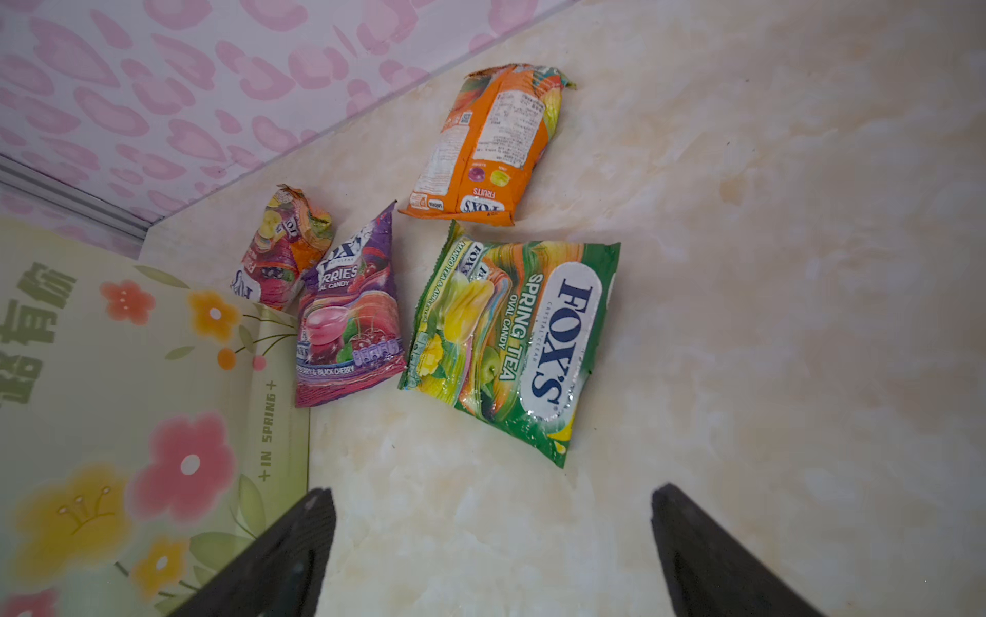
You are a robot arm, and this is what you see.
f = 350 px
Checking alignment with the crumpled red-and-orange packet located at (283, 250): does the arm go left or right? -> I'd say left.
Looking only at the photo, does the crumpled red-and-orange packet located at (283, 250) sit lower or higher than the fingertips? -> In the photo, the crumpled red-and-orange packet located at (283, 250) appears higher than the fingertips.
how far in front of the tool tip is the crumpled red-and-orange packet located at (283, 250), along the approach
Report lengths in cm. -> About 28.3 cm along the axis.
